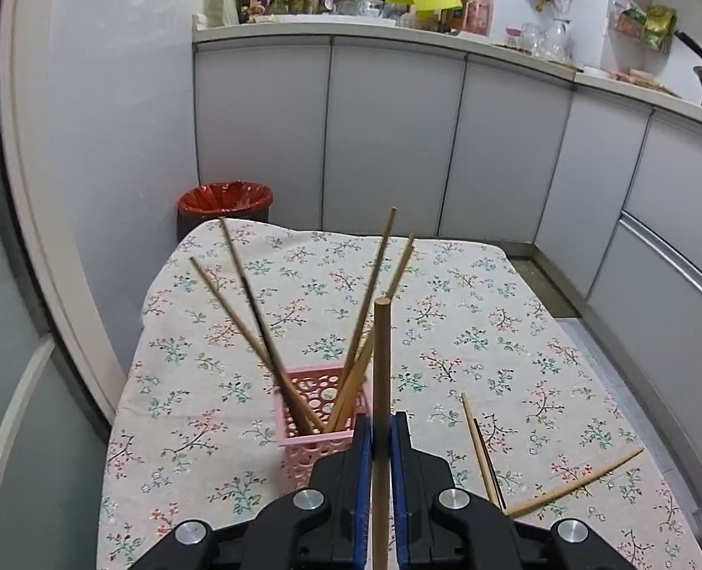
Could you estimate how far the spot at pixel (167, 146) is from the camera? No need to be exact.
around 83cm

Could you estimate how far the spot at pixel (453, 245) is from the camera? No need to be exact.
around 72cm

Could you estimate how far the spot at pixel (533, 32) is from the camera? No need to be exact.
around 124cm

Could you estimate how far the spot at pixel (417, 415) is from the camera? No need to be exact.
around 39cm

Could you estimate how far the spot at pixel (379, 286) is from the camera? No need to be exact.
around 59cm

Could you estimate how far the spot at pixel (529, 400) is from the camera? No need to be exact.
around 40cm

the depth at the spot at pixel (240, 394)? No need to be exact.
around 40cm

